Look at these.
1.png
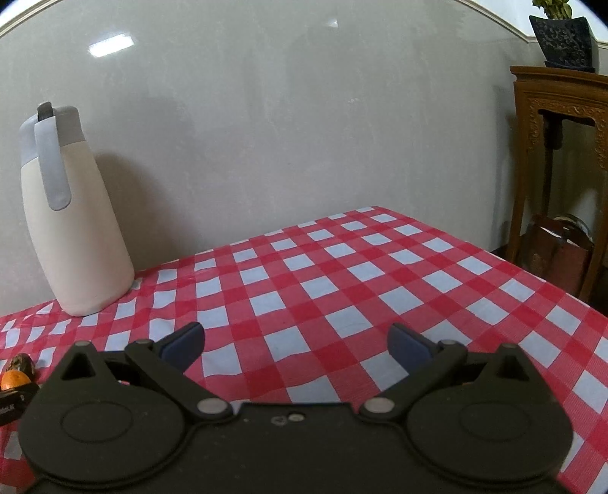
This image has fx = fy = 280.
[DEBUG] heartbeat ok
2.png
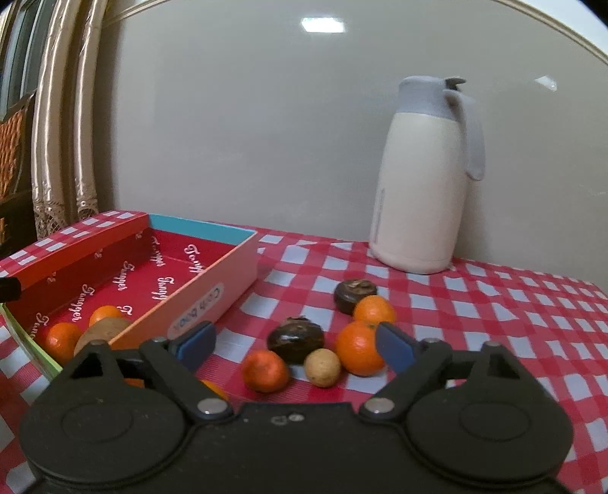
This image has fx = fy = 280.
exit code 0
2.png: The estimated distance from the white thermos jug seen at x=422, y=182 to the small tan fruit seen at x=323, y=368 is 0.256 m.
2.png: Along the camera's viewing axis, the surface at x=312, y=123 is 0.454 m out.
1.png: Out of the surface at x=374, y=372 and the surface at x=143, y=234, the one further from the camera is the surface at x=143, y=234.
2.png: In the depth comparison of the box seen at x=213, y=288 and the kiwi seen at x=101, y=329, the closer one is the kiwi.
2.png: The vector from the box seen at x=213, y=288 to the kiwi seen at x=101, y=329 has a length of 0.102 m.
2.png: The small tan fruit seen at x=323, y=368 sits 0.178 m from the camera.
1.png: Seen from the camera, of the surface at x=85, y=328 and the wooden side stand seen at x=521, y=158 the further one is the wooden side stand seen at x=521, y=158.
